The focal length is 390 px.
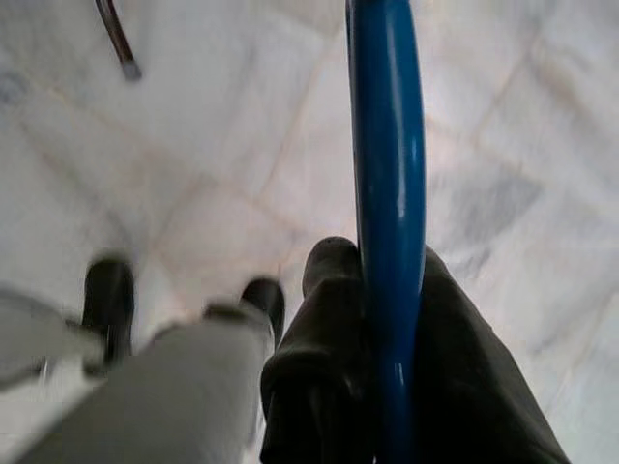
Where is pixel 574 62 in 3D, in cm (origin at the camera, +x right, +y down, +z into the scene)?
(41.0, -25.2, 59.9)

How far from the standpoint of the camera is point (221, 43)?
1.922 ft

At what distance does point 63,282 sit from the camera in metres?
0.587

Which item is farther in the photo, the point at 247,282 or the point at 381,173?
the point at 247,282

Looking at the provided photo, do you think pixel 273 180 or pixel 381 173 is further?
pixel 273 180

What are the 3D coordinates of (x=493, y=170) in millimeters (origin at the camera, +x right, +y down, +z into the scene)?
(284, -84, 598)

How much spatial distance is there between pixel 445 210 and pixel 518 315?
0.204m

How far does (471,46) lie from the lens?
23.37 inches

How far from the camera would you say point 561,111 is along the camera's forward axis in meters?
0.600

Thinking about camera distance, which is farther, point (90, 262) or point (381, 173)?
point (90, 262)

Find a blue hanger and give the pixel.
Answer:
[387, 193]

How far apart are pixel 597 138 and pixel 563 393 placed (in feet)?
1.328

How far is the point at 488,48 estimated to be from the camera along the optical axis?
0.595m

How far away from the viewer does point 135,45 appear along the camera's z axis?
1.902 feet

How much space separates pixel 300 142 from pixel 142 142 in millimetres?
239

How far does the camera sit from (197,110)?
1.925ft

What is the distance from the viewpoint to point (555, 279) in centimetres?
60.6

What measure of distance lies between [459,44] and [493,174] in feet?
0.674
